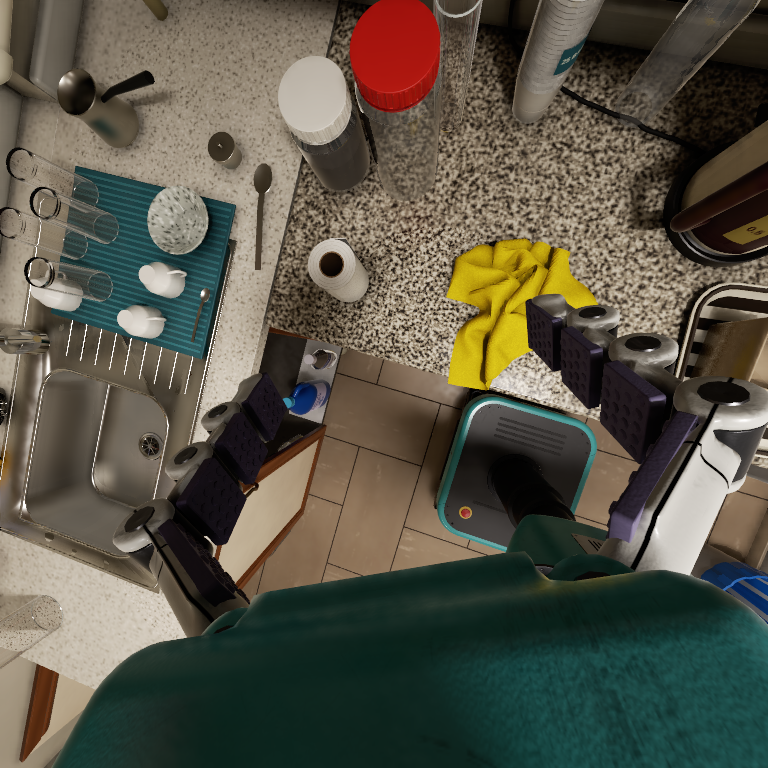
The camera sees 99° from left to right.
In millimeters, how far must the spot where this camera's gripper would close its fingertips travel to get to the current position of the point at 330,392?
1273

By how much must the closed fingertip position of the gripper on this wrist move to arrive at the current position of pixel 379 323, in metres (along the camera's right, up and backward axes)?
(-0.013, 0.095, -0.430)

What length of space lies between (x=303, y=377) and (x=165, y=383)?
771 mm

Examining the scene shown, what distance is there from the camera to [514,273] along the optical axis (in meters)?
0.513

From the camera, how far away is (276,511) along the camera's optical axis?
43.65 inches

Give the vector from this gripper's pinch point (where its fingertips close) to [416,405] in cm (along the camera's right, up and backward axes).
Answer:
(14.0, -10.8, -131.9)

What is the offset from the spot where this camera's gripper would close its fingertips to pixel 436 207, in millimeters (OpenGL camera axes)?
(83, 286, -403)

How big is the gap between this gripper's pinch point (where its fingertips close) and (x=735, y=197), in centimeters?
46.1

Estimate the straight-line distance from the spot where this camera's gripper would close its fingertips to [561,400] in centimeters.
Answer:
49.5

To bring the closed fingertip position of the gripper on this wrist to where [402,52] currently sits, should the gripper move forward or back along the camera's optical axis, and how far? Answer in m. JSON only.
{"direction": "forward", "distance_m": 0.181}

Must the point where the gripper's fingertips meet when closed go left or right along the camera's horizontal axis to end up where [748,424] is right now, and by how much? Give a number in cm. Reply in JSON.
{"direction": "right", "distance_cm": 6.5}

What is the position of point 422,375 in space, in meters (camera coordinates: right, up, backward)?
(0.171, 0.038, -1.455)

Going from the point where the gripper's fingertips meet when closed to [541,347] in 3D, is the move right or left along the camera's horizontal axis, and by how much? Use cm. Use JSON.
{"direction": "right", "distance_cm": 5.8}

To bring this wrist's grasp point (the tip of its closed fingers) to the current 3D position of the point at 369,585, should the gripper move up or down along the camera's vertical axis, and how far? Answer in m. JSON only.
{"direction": "down", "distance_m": 0.041}

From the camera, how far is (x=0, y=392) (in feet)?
2.250

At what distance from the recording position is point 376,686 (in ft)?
0.113

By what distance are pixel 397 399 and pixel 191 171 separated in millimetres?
1071

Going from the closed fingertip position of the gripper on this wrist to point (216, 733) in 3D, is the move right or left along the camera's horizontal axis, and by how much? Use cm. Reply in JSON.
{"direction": "left", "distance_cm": 2.3}

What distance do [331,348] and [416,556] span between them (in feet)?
3.369

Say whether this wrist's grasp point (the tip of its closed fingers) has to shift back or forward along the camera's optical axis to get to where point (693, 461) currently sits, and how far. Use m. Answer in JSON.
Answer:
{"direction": "back", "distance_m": 0.089}
